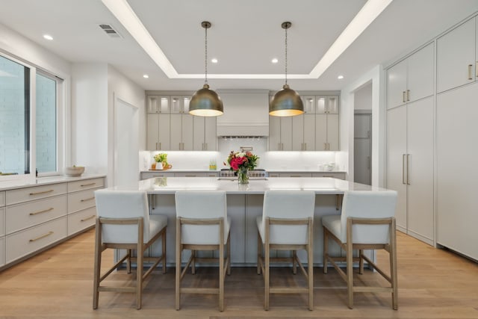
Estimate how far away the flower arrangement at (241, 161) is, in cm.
262.1
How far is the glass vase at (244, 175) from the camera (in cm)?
261.1
